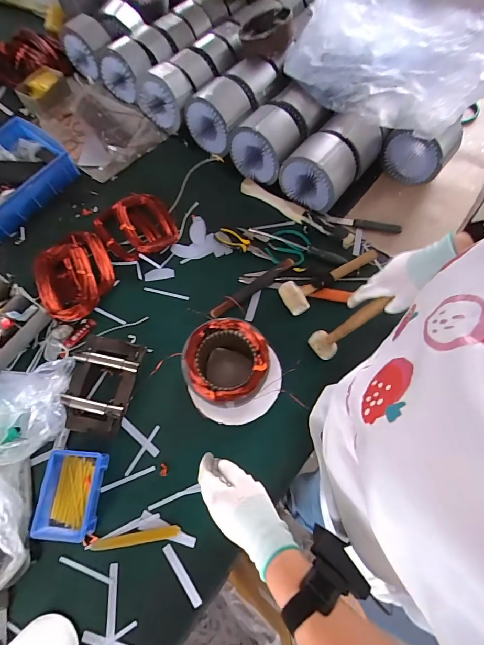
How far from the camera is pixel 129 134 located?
1030mm

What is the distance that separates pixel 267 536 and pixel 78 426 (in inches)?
17.87

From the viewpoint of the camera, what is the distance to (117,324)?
771 millimetres

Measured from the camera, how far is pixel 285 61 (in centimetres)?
87.7

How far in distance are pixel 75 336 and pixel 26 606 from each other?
0.50 meters

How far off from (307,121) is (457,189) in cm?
42.9

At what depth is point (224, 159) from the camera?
959 millimetres

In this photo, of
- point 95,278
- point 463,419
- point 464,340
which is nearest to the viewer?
point 463,419

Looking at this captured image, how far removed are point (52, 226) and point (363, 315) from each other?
2.614 ft

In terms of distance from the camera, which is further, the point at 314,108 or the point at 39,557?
the point at 314,108

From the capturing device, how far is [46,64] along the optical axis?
1.11 m

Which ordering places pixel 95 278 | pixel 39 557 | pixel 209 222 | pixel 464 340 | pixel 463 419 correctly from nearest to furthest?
pixel 463 419
pixel 464 340
pixel 39 557
pixel 95 278
pixel 209 222

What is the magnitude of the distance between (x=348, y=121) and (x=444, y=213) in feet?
1.12

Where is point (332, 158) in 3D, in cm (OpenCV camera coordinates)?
(20.7, -37.3, 77.2)

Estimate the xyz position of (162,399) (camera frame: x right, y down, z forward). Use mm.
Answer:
(-167, 160, 709)

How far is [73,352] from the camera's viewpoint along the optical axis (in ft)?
2.41

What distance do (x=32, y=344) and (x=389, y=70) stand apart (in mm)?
1031

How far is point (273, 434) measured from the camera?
0.69 metres

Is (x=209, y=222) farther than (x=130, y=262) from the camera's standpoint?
Yes

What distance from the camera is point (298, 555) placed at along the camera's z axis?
374 mm

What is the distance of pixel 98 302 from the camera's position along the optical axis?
788 mm

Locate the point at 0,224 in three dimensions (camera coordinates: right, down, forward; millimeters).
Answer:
(-592, -241, 834)

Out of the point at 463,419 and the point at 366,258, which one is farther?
the point at 366,258
